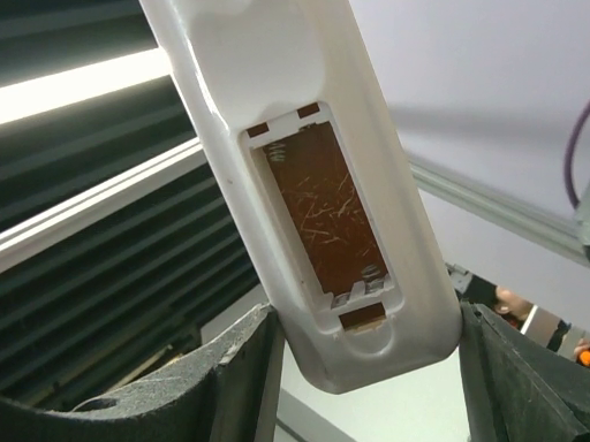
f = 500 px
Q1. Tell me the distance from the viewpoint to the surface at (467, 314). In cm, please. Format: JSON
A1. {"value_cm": 12.0}

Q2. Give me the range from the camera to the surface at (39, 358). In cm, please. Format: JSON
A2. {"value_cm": 307.6}

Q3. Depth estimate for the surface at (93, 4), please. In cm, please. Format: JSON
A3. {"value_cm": 243.5}

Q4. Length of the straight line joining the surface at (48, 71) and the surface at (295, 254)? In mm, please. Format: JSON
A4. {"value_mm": 2610}

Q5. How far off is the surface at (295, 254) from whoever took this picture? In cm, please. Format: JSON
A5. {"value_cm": 13.4}

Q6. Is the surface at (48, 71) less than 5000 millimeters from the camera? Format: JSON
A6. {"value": true}

